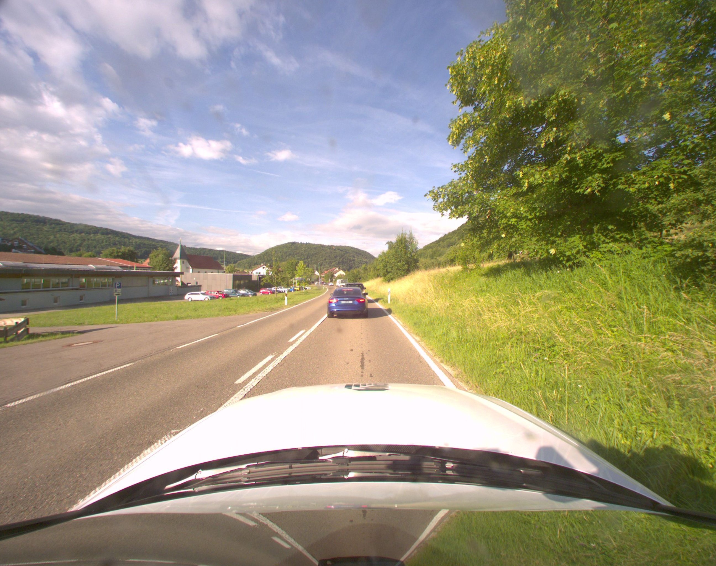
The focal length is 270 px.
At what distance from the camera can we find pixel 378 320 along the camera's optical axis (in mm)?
11004

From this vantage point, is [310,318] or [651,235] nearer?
[651,235]

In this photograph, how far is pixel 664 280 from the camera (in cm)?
521

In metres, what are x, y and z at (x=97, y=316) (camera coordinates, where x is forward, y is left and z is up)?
(22.88, 22.67, -2.94)

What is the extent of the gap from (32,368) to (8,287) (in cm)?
4300

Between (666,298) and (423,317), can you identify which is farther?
(423,317)

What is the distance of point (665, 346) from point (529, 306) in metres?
2.97

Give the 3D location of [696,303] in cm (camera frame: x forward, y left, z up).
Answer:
(458, -571, -37)

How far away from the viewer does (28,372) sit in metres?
5.17

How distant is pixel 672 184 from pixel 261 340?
34.9ft

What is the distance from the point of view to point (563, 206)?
10.3 meters

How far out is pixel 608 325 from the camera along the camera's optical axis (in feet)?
16.2

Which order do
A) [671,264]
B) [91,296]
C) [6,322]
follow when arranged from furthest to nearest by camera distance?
[91,296] → [6,322] → [671,264]

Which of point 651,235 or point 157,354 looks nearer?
point 157,354

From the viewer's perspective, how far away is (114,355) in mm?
6208

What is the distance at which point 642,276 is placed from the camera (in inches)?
224

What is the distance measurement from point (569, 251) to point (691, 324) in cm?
453

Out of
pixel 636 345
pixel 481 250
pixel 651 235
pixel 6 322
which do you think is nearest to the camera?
pixel 636 345

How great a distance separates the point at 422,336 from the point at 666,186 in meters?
6.89

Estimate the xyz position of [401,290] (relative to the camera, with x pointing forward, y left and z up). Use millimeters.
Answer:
(21906, -3171, -707)

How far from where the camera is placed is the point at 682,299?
4.98 meters

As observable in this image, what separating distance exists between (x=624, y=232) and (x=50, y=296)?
5334 centimetres

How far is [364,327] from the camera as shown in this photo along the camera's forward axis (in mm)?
9339
